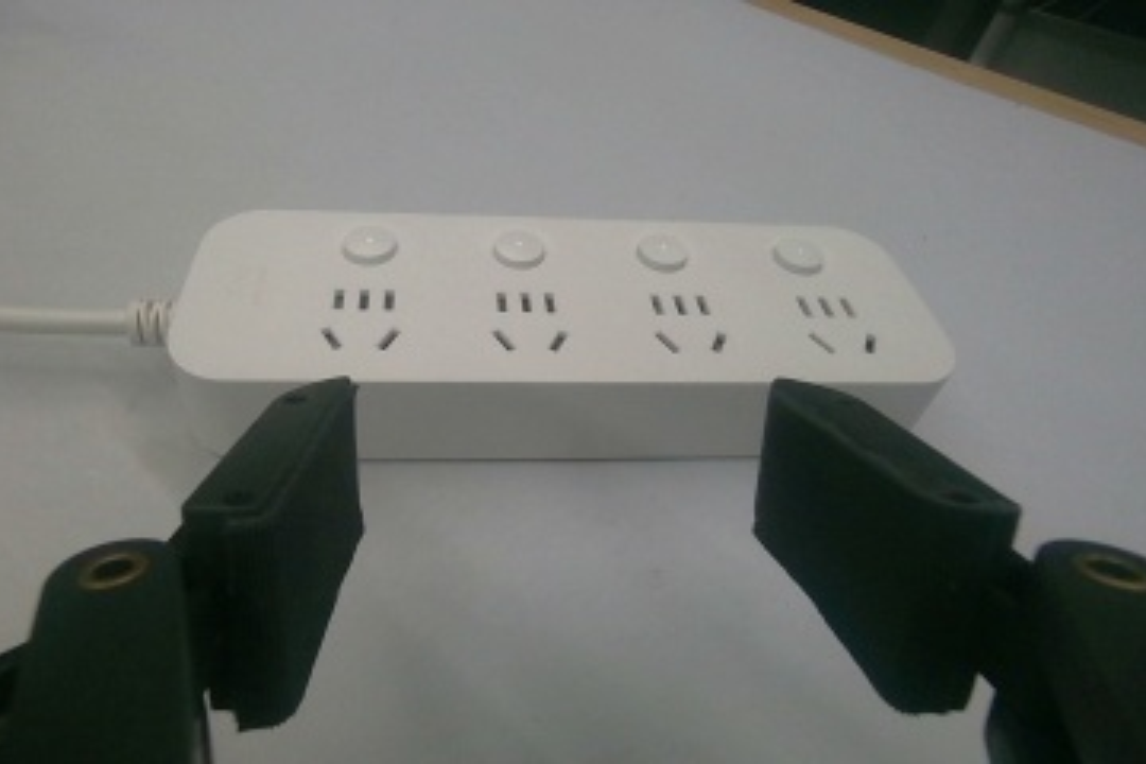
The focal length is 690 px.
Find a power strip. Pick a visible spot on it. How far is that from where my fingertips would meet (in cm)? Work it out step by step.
Where the fingertips would meet: pixel (537, 422), depth ~ 11.2 cm
Power strip: pixel (542, 339), depth ~ 17.2 cm
Ahead = object depth - fingertip depth = 17.2 - 11.2 = 6.0 cm
Right of the fingertips ~ 0.6 cm
Down from the fingertips ~ -1.7 cm
Distance = sqrt(ahead**2 + right**2 + down**2) = sqrt(6.0**2 + 0.6**2 + (-1.7)**2) = 6.3 cm
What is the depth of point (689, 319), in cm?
18.1
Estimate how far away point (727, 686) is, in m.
0.150
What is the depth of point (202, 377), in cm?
15.6
